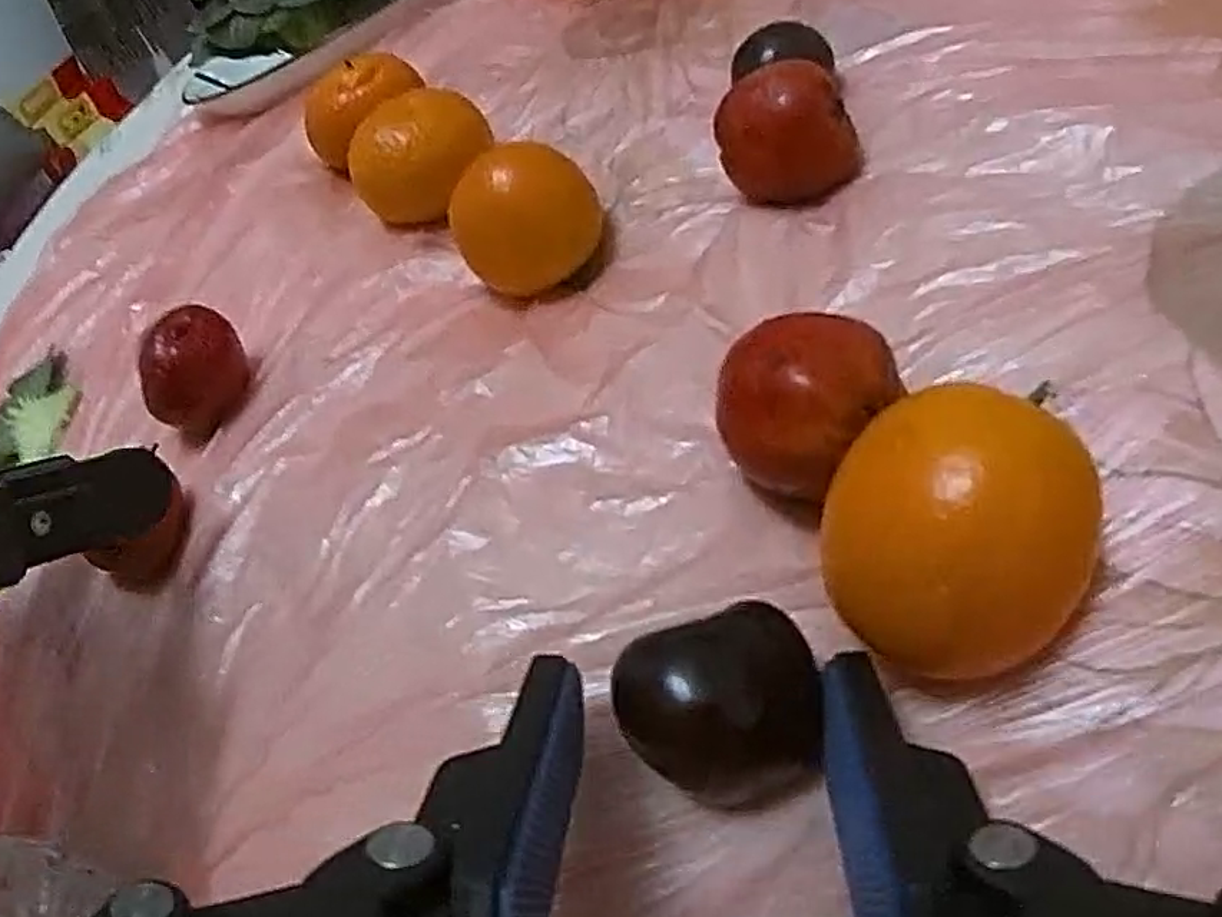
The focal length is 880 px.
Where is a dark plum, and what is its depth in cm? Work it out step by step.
Location: (721, 722)
Endpoints: (629, 745), (820, 679)
Apparent size = sqrt((820 - 629)**2 + (745 - 679)**2) = 202 px
Physical size ~ 2.7 cm
Distance = focal length * physical size / apparent size = 880 * 2.7 / 202 = 11.8 cm
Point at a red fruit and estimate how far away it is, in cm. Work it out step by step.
Location: (807, 407)
Endpoints: (741, 473), (854, 319)
Apparent size = sqrt((854 - 741)**2 + (473 - 319)**2) = 191 px
Physical size ~ 3.0 cm
Distance = focal length * physical size / apparent size = 880 * 3.0 / 191 = 13.8 cm
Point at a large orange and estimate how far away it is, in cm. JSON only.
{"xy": [961, 532], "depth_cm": 10.5}
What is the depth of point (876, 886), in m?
0.08
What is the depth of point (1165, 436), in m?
0.13
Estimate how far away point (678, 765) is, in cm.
11.1
